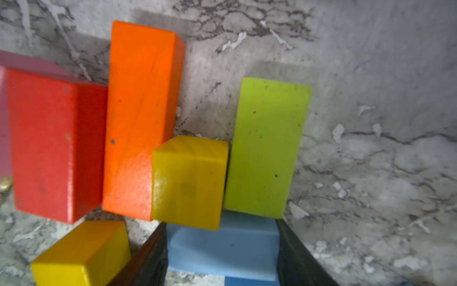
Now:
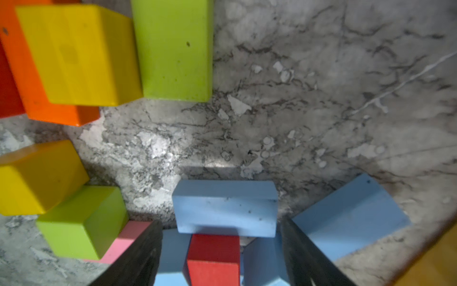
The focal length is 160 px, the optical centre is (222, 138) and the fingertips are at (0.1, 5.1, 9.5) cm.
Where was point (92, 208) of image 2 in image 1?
out of view
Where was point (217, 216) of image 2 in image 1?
out of view
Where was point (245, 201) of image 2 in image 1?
out of view
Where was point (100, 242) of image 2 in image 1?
out of view
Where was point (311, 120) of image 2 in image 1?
[362, 231]
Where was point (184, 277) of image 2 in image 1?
out of view
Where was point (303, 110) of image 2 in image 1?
[356, 222]
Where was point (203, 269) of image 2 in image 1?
out of view
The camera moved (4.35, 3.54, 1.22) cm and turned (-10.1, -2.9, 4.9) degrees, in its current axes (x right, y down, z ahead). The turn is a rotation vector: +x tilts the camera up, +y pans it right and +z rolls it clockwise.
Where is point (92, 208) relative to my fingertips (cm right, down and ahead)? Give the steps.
Same point in image 1: out of view, so can't triangulate
Depth ≈ 9.5 cm
Right of the camera ≈ -7.7 cm
Down from the camera ≈ 3.9 cm
From the fingertips = (right, down, depth) - fingertips = (-7.7, 3.9, 9.5) - (0.1, 5.1, 9.5) = (-7.8, -1.2, 0.0) cm
Is that point where the fingertips would close? no
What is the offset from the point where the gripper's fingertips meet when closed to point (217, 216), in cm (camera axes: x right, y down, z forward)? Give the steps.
Same point in image 1: out of view, so can't triangulate
Depth ≈ 9.5 cm
Right of the camera ≈ -0.3 cm
Down from the camera ≈ 4.3 cm
From the fingertips = (right, down, depth) - fingertips = (-0.3, 4.3, 9.5) - (0.1, 5.1, 9.5) = (-0.4, -0.8, 0.0) cm
Is that point where the fingertips would close? yes
